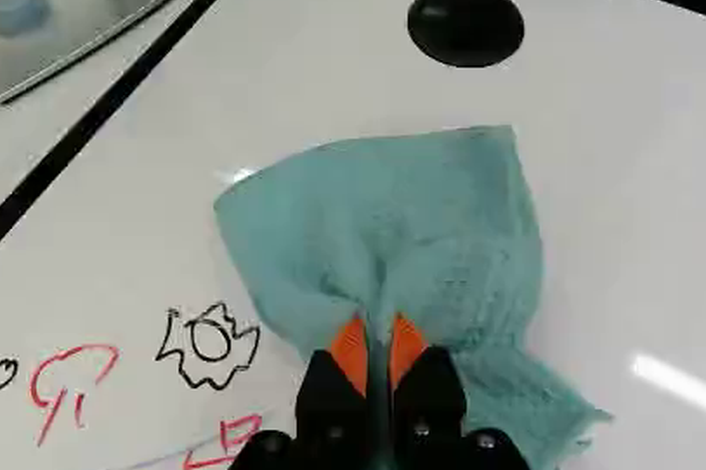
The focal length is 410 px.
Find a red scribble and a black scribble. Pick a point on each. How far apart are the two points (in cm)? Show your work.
Red scribble: pixel (91, 345), depth ≈ 22.5 cm
Black scribble: pixel (203, 366), depth ≈ 22.1 cm
Difference across the image ≈ 6.4 cm
Depth difference = 22.5 - 22.1 = 0.4 cm
Total distance = √(difference across the image² + depth difference²) = √(6.4² + 0.4²) = 6.4 cm
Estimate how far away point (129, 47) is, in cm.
37.4
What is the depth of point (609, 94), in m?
0.291
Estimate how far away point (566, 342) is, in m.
0.227
